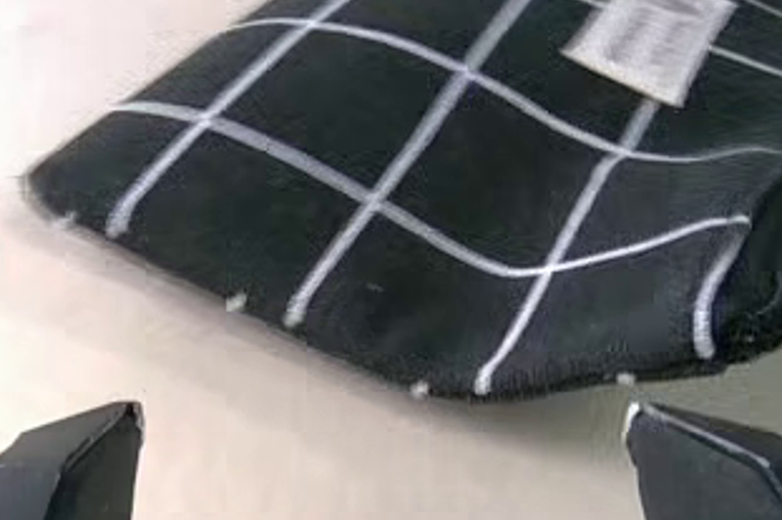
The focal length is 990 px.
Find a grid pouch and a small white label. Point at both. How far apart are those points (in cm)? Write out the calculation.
Grid pouch: at (511, 154), depth ~ 19.5 cm
Small white label: at (649, 38), depth ~ 23.0 cm
Offset in the image plane ~ 5.4 cm
Depth offset = 23.0 - 19.5 = 3.5 cm
Straight-line distance = sqrt(offset in the image plane**2 + depth offset**2) = sqrt(5.4**2 + 3.5**2) = 6.4 cm
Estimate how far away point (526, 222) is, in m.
0.186
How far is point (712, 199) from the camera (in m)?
0.181
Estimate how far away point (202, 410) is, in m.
0.157
